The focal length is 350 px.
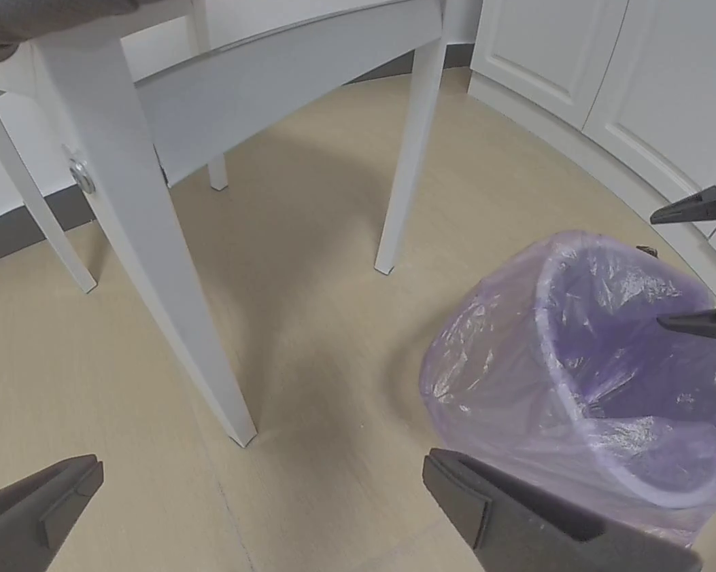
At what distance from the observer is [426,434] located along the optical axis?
425 mm

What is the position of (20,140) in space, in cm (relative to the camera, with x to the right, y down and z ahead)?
(-54.1, -25.4, 38.2)

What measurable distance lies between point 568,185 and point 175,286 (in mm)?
942

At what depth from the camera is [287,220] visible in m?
0.624

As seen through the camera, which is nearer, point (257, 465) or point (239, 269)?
point (257, 465)

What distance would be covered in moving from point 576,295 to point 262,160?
25.24 inches

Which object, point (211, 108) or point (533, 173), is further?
point (533, 173)

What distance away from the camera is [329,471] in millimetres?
379

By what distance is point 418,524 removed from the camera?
357mm

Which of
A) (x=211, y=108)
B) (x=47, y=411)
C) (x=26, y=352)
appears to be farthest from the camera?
(x=26, y=352)

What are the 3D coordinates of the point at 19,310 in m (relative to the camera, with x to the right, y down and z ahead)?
(-0.569, 0.043, 0.420)

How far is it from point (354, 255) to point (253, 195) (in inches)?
9.58

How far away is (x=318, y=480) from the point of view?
37.0 cm

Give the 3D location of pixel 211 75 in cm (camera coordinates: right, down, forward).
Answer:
(-5.0, -8.0, 11.2)

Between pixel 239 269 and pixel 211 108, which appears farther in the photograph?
pixel 239 269

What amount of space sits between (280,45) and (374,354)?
404 mm

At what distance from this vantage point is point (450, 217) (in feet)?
2.242

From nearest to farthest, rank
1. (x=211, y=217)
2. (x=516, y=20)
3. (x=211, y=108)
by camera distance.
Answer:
(x=211, y=108), (x=211, y=217), (x=516, y=20)

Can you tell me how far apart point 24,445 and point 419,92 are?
657 mm

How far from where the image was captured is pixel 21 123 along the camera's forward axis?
36.7 cm

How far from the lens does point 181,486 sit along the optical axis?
334 mm

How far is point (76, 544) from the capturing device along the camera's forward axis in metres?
0.258

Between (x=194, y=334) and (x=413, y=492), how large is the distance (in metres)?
0.329
